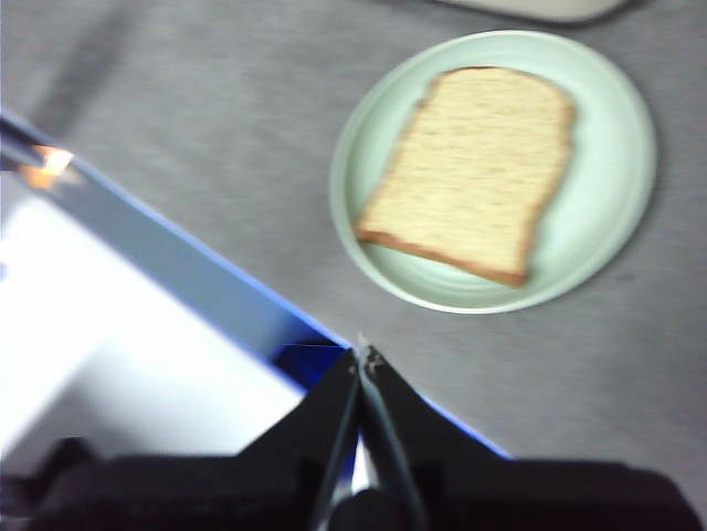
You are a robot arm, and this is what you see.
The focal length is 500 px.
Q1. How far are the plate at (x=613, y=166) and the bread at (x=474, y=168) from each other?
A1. Roughly 8.5 centimetres.

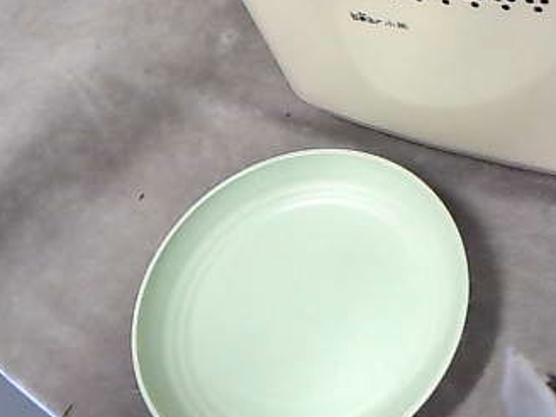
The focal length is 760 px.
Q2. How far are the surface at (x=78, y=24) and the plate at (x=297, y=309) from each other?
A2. Roughly 38.3 centimetres.

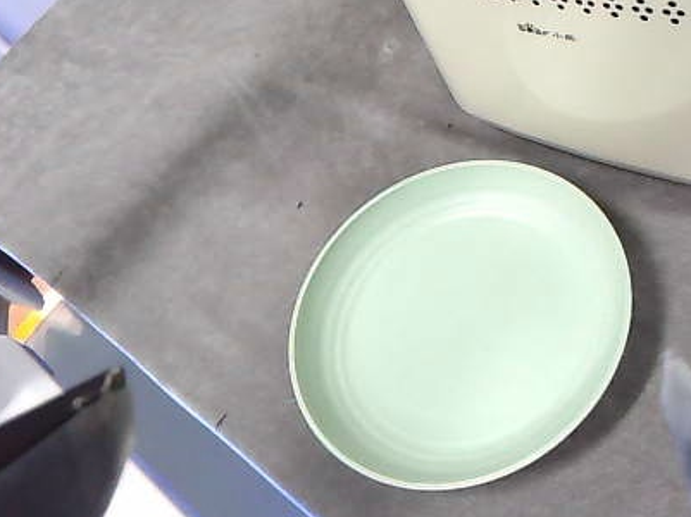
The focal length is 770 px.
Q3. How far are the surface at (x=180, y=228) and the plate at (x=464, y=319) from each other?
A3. Roughly 25.5 centimetres.

